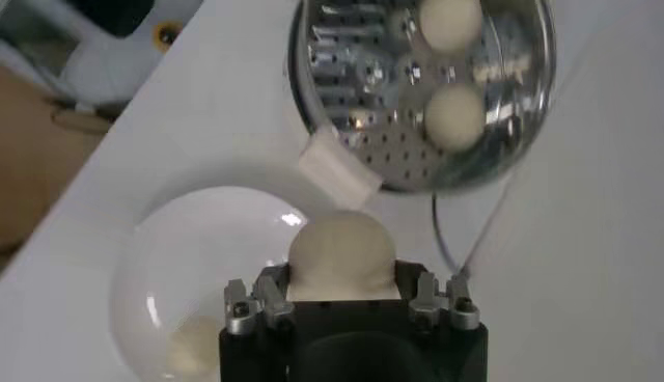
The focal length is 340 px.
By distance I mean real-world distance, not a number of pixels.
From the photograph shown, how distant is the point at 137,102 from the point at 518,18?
0.506m

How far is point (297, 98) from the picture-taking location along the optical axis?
14.35 inches

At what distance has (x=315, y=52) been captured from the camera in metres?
0.383

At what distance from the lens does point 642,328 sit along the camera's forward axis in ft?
2.382

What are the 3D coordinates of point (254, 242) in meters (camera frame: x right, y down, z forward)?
(-0.119, 0.068, 0.512)

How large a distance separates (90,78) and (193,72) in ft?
1.977

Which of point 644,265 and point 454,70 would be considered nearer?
point 454,70

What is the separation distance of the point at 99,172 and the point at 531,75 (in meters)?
0.569

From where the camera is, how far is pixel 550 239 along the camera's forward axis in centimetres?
66.2

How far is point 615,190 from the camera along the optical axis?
2.299 feet

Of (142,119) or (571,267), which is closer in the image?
(142,119)

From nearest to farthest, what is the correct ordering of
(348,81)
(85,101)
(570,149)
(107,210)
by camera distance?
1. (348,81)
2. (107,210)
3. (570,149)
4. (85,101)

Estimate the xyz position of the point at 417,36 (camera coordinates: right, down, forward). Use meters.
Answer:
(0.102, -0.195, 0.416)

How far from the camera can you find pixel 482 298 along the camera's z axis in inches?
24.66

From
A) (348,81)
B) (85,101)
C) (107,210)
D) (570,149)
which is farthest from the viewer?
(85,101)

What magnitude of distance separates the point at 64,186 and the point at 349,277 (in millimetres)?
1206

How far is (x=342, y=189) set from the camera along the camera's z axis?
352 millimetres

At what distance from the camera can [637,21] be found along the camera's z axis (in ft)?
2.327

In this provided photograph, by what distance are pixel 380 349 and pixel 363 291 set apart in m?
0.089

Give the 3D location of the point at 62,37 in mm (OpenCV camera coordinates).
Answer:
(-704, -412, 877)

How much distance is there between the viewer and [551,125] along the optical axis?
2.162 ft

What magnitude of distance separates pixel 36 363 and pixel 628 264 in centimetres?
104.0

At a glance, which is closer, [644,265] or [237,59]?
[237,59]
